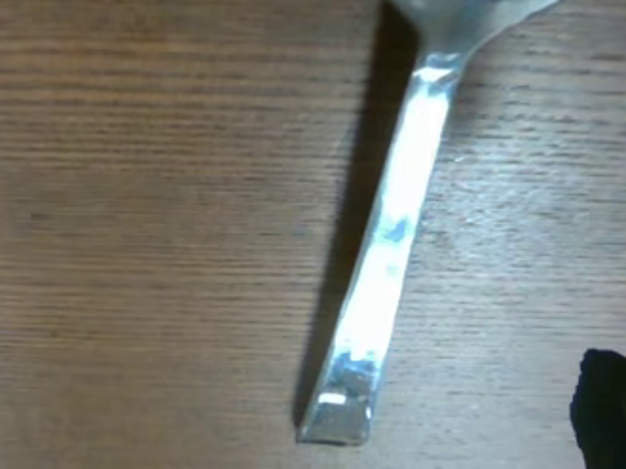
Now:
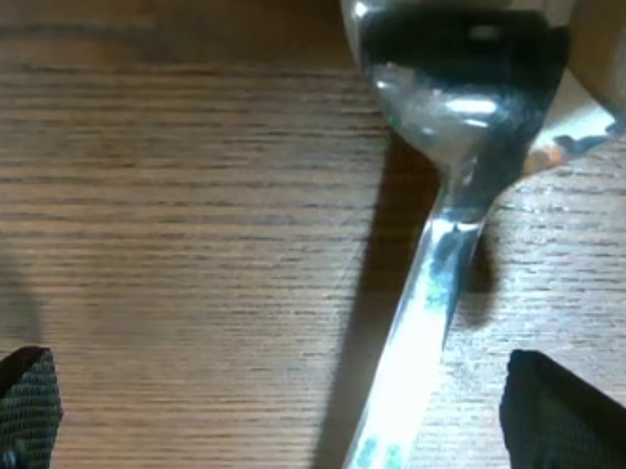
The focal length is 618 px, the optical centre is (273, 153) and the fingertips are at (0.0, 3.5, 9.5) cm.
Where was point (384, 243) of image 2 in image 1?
[375, 116]
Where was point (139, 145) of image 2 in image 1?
[168, 21]
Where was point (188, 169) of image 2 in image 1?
[209, 44]
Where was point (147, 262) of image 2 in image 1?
[171, 131]
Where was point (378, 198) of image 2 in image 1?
[370, 73]
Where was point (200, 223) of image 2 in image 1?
[218, 93]
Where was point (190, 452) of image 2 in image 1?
[204, 314]
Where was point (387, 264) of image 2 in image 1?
[377, 135]
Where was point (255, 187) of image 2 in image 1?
[265, 61]
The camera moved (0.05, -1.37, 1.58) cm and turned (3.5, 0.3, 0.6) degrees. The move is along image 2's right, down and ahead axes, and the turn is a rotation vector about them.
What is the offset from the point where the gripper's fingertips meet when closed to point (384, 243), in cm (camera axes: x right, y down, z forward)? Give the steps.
Same point in image 1: (375, 116)
Lens distortion: small
Corrected for the turn = (375, 116) rotated by (-3.5, -0.3, -0.6) degrees = (371, 153)
Shift in y = 153 - 243 = -90 px
Pixels from centre = 153 - 153 = 0 px
Depth = (focal length × move down - pixels from centre × move ahead) / shift = (618 × (-1.37) - 0 × 1.58) / (-90) = (-846.66 - 0) / (-90) = -846.66 / (-90) = 9.4 cm
Right of the camera = (x - centre x) × depth / focal length = (384 - 273) × 9.4 / 618 = 1.7 cm
Down from the camera = (y - centre y) × depth / focal length = (243 - 153) × 9.4 / 618 = 1.4 cm
From the fingertips = (right, down, depth) - fingertips = (1.7, 1.4, 9.4) - (0.0, 3.5, 9.5) = (1.7, -2.1, -0.1) cm
Between the fingers? no
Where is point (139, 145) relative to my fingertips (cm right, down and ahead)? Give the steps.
Same point in image 1: (168, 21)
Lens distortion: small
Corrected for the turn = (168, 21) rotated by (-3.5, -0.3, -0.6) degrees = (165, 61)
Shift in y = 61 - 145 = -84 px
Pixels from centre = 61 - 153 = -92 px
Depth = (focal length × move down - pixels from centre × move ahead) / shift = (618 × (-1.37) - (-92) × 1.58) / (-84) = (-846.66 - (-145.36)) / (-84) = -701.3 / (-84) = 8.3 cm
Right of the camera = (x - centre x) × depth / focal length = (139 - 273) × 8.3 / 618 = -1.8 cm
Down from the camera = (y - centre y) × depth / focal length = (145 - 153) × 8.3 / 618 = -0.1 cm
From the fingertips = (right, down, depth) - fingertips = (-1.8, -0.1, 8.3) - (0.0, 3.5, 9.5) = (-1.8, -3.6, -1.2) cm
Between the fingers? no
